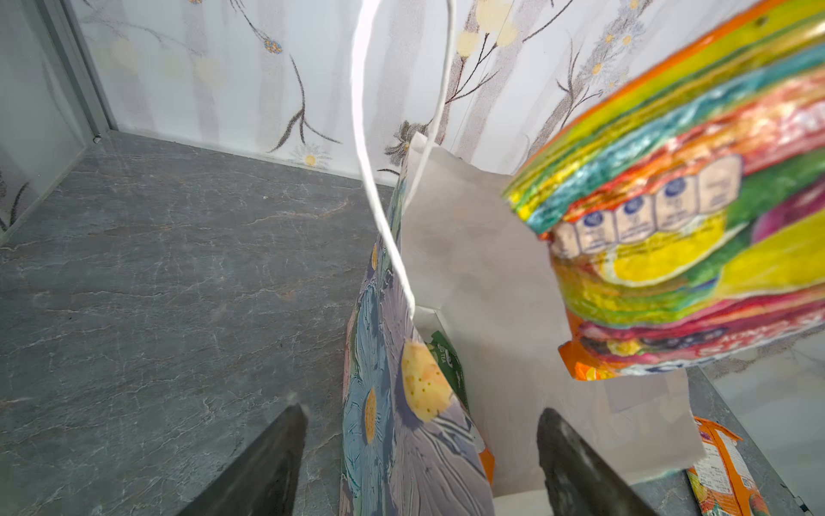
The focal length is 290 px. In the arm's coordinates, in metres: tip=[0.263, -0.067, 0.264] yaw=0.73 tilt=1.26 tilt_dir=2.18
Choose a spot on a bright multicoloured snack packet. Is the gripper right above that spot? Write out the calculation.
Bright multicoloured snack packet: pixel (692, 224)
Where the gripper would land: (320, 508)
Error right in the image ≈ 0.039 m
Error up in the image ≈ 0.023 m
Image right, in the arm's axes = (cos(yaw), sin(yaw)) = (cos(0.73), sin(0.73)) = (0.745, 0.667)
Image up, in the arm's axes = (-sin(yaw), cos(yaw)) = (-0.667, 0.745)
Move = error right × image right + error up × image up = 0.039 × (0.745, 0.667) + 0.023 × (-0.667, 0.745) = (0.014, 0.043) m
New position = tip + move = (0.263, -0.067) + (0.014, 0.043) = (0.277, -0.024) m
Length of the move = √(0.014² + 0.043²) = 0.045 m
Lined up (within 0.02 m)? 0.045 ≥ 0.02, so no
